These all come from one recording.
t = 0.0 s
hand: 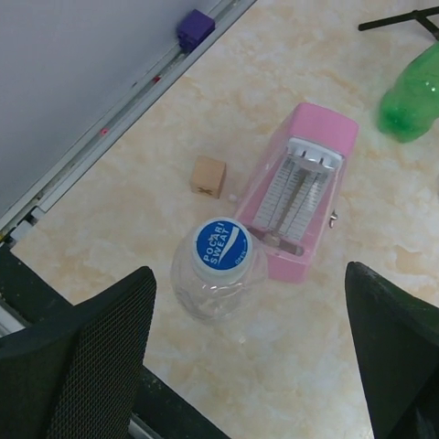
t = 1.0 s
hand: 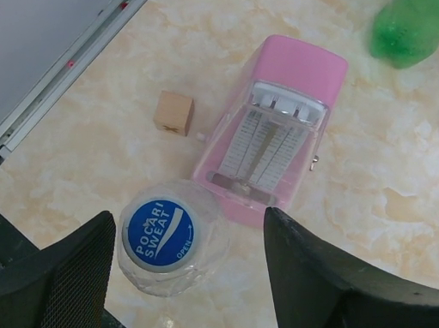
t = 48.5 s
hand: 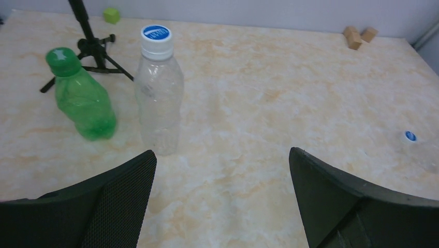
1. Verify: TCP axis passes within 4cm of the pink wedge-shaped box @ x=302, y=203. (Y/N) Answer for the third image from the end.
N
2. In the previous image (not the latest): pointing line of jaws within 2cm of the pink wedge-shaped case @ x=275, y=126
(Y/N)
N
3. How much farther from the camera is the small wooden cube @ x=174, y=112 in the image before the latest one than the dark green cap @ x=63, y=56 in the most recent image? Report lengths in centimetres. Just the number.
8.8
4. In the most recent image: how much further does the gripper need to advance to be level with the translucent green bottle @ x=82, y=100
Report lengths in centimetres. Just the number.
12.4
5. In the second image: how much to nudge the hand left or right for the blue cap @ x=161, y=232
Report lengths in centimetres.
left by 1.1
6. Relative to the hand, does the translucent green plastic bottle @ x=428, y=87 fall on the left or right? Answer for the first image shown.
right
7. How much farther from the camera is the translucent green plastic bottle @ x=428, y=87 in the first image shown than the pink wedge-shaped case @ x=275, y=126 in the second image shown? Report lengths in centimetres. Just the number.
18.6
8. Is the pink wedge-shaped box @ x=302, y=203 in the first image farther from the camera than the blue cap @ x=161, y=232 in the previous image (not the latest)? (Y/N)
Y
